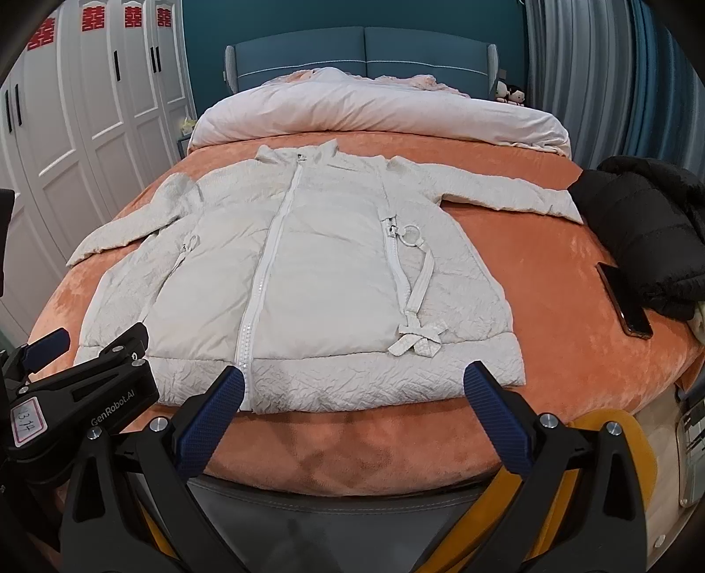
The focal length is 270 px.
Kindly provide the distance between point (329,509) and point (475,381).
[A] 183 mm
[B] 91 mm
[A] 183 mm
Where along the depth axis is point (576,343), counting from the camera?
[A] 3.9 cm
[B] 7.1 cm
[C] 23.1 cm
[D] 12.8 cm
[C] 23.1 cm
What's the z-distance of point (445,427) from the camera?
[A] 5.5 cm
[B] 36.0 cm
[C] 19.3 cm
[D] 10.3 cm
[C] 19.3 cm
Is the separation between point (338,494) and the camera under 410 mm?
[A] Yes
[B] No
[A] Yes
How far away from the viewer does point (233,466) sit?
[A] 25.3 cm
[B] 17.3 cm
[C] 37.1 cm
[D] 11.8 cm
[B] 17.3 cm
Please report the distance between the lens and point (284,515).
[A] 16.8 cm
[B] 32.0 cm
[A] 16.8 cm
